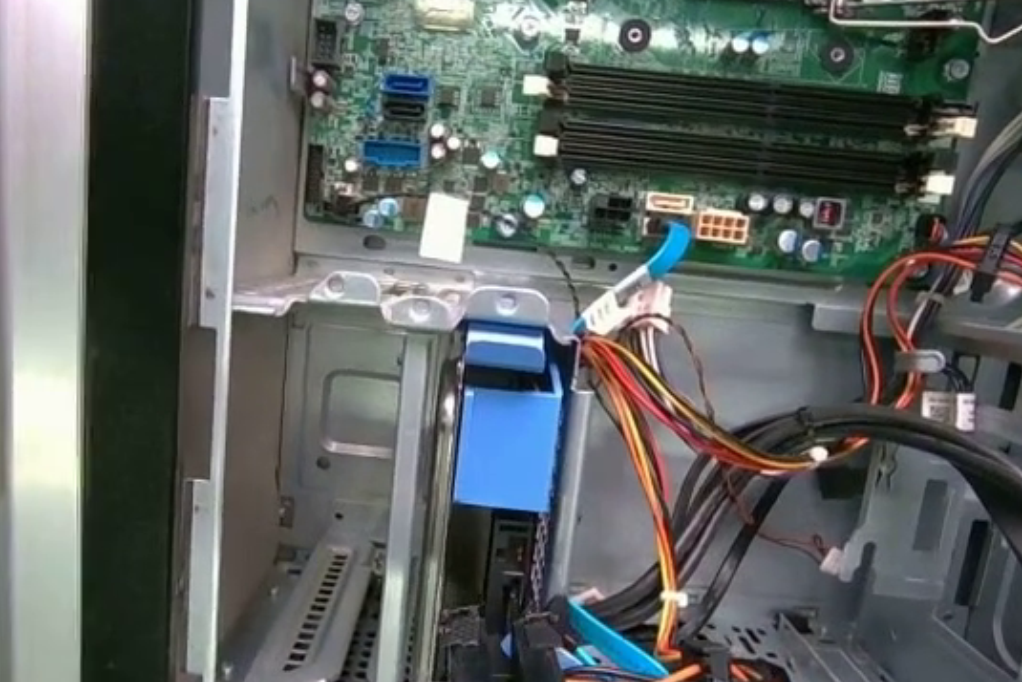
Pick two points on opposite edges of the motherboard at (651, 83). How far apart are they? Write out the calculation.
Actual size ≈ 25.0 cm
Opposite edges: (309, 68), (965, 98)
Apparent size = √((965 − 309)² + (98 − 68)²) = 657 px
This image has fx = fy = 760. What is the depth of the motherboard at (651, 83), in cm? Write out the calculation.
Depth = focal length × actual size ÷ apparent size = 760 × 25.0 ÷ 657 = 28.9 cm
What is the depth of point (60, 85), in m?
0.32
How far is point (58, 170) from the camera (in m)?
0.32
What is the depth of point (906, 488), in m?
0.27
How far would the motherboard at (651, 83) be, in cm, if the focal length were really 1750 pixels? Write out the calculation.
Depth = focal length × actual size ÷ apparent size = 1750 × 25.0 ÷ 657 = 66.6 cm
